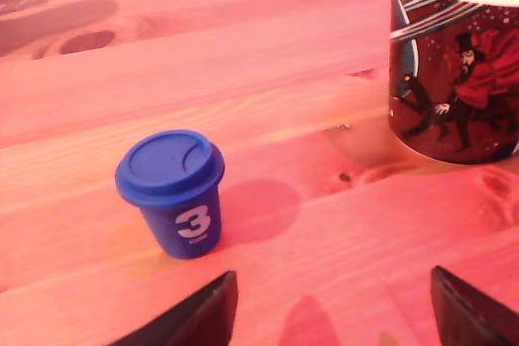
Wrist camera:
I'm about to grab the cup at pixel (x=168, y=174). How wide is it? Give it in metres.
The cup at pixel (x=168, y=174) is roughly 0.033 metres across.

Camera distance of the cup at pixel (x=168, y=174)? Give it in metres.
In camera coordinates, the cup at pixel (x=168, y=174) has a depth of 0.147 metres.

